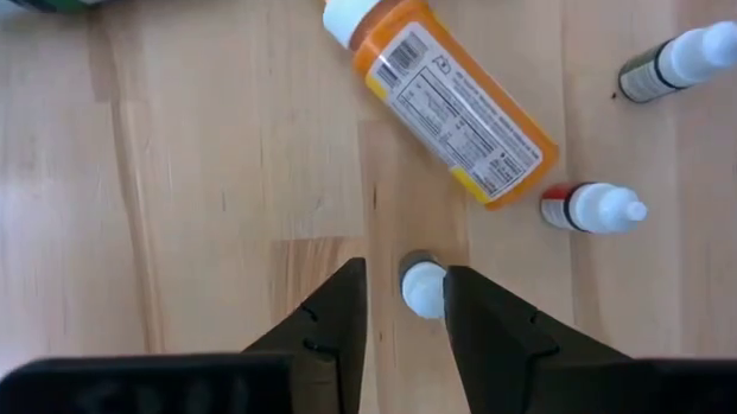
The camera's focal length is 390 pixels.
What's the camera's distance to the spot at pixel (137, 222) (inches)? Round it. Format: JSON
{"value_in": 7}
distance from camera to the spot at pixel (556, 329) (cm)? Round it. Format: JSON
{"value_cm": 7}
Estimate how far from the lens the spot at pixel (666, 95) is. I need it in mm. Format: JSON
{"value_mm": 159}
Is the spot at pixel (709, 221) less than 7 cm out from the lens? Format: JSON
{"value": false}
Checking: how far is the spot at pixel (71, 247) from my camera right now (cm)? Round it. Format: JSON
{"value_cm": 17}
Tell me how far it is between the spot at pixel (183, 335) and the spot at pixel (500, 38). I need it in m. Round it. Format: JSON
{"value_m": 0.19}
